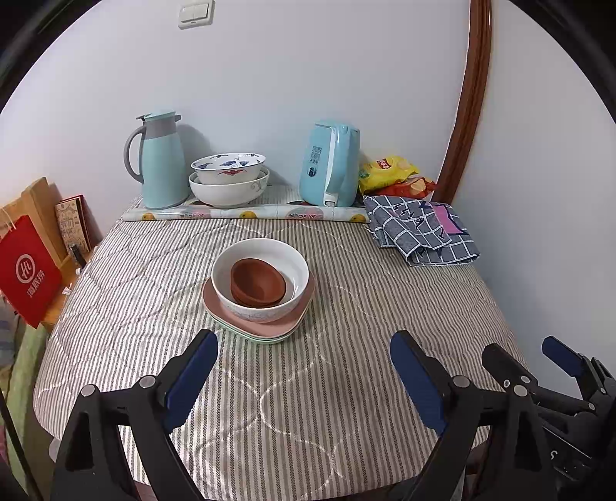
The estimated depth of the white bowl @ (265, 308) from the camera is 10 inches.
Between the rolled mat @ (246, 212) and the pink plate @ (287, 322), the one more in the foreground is the pink plate.
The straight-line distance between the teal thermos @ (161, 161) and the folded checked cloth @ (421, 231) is 25 inches.
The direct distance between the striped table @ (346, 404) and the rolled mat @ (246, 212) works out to 16 inches.
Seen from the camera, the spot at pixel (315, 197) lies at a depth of 22 inches.
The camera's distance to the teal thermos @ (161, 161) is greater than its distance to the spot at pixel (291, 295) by 5 inches.
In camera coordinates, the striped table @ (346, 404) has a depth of 10 inches.
